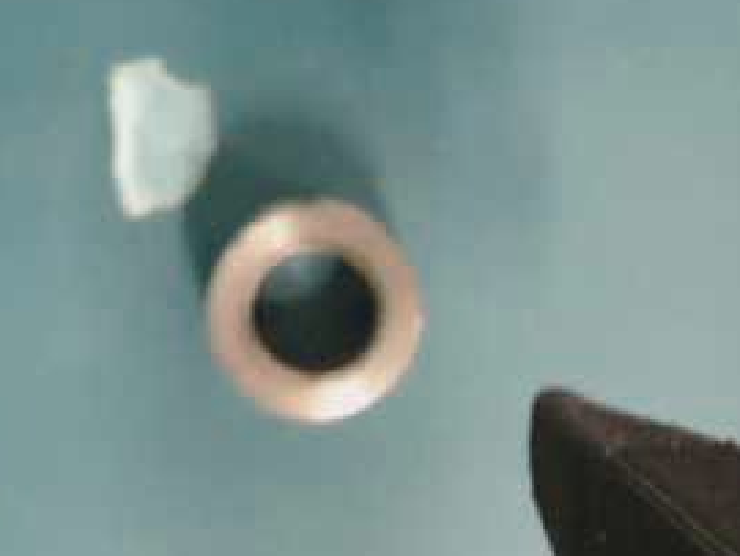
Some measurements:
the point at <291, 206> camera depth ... 7.0 in
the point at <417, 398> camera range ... 7.5 in
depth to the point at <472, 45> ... 7.3 in
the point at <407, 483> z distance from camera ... 7.6 in
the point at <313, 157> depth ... 7.3 in
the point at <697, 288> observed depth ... 7.5 in
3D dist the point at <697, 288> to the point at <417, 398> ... 1.3 in
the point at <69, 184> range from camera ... 7.2 in
